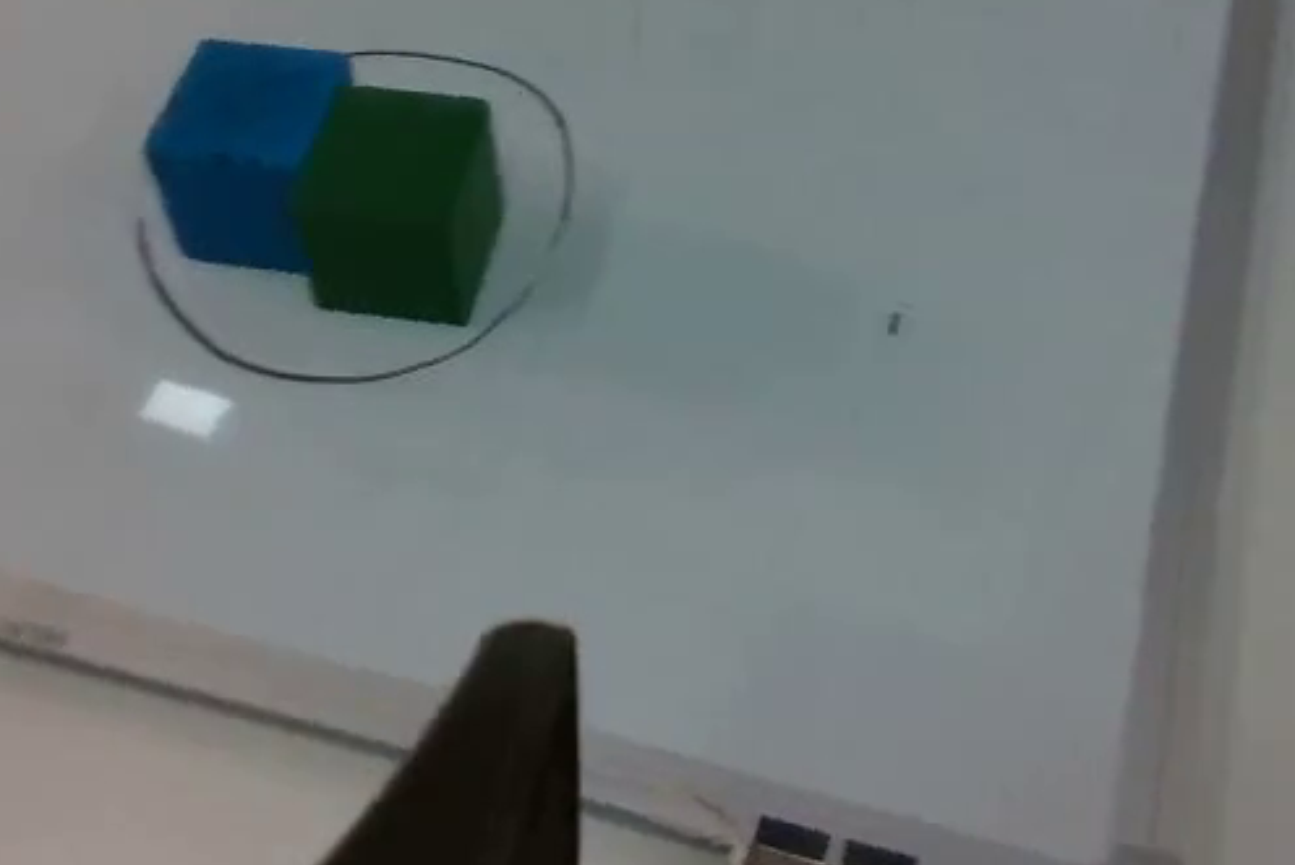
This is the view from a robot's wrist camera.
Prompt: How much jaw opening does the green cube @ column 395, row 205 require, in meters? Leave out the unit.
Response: 0.066

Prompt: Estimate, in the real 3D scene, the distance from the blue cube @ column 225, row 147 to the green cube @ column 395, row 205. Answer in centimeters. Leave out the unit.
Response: 5.7

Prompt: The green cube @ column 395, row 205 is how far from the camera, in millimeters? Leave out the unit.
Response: 456

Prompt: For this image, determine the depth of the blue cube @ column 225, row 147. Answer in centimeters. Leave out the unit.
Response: 47.1

